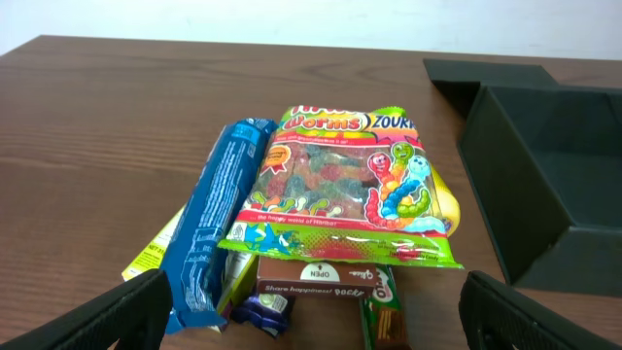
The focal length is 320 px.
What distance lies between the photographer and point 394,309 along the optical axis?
204 millimetres

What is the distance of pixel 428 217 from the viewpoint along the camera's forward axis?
196 millimetres

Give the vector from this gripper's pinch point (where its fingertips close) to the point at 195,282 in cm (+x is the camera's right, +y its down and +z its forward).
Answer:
(-6.5, 2.6, 8.1)

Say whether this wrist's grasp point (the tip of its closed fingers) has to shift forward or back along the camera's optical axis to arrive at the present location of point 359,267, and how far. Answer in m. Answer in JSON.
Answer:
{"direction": "forward", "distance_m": 0.102}

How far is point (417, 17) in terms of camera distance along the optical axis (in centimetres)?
56.5

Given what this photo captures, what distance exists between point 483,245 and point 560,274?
2.26 inches

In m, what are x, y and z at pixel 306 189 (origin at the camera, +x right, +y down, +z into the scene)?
(-0.005, 0.009, 0.220)

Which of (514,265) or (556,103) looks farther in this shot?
(556,103)

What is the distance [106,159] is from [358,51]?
43.2 cm

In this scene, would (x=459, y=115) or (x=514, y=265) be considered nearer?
(x=514, y=265)

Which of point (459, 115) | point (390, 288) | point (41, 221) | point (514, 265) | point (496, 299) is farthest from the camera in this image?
point (459, 115)

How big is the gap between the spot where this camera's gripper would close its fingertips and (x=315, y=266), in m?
0.102

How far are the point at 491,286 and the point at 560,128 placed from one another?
35.7cm

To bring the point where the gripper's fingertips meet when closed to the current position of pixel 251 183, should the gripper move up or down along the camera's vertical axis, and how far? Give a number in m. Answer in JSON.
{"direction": "up", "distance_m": 0.028}

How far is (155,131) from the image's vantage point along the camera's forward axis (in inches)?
15.03

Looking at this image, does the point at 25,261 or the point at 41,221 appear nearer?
the point at 25,261

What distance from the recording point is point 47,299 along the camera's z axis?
9.05 inches

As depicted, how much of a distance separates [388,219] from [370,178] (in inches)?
1.41

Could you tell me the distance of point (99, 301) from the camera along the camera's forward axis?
0.071 metres

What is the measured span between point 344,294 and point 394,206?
0.065 metres

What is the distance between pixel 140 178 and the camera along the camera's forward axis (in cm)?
32.3

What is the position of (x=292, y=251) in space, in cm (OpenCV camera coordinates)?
(-1.3, 4.5, 18.8)

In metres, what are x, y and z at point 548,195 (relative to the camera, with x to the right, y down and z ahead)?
(0.159, 0.014, 0.211)

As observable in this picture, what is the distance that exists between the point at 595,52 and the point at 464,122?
0.412 meters

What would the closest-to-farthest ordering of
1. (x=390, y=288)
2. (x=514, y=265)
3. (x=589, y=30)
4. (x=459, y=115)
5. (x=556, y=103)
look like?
(x=390, y=288), (x=514, y=265), (x=556, y=103), (x=459, y=115), (x=589, y=30)

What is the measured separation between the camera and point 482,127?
0.317 m

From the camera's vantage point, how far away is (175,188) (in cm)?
31.3
